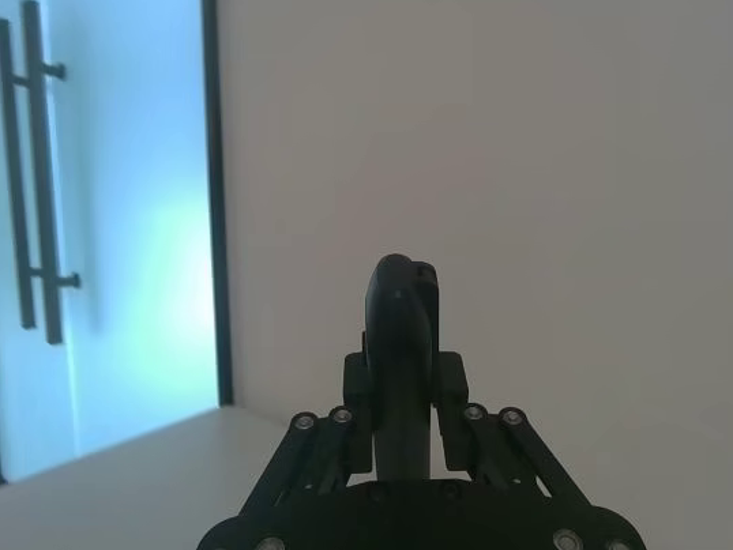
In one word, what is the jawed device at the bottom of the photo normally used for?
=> Gripping
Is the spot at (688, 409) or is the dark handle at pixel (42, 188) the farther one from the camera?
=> The dark handle at pixel (42, 188)
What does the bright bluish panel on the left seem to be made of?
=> Frosted glass
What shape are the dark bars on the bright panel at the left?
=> They are long, straight and thin, like rods.
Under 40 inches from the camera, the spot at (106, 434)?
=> Nope
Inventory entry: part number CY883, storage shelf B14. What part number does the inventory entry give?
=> The part number given is CY883.
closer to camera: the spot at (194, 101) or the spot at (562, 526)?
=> The spot at (562, 526)
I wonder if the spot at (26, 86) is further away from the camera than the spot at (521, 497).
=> Yep
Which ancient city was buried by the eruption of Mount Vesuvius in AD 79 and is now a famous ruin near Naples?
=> Pompeii
